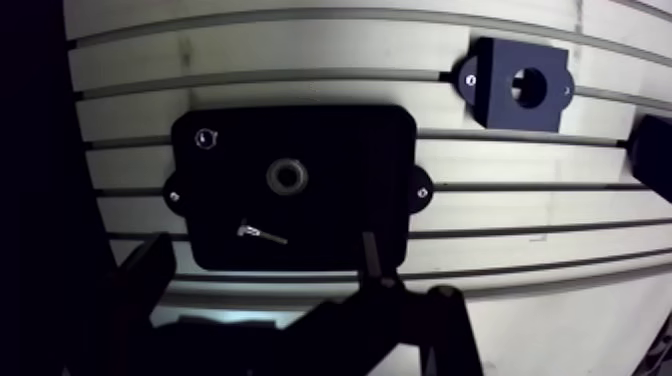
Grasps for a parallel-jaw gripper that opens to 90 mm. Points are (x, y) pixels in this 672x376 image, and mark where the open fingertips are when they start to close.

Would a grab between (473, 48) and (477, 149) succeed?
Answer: No

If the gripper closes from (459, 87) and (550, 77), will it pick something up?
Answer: No

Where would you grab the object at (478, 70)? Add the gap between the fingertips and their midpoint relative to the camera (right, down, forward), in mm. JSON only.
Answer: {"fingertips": [[503, 131], [513, 30]], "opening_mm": 90, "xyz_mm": [150, -99, 290]}

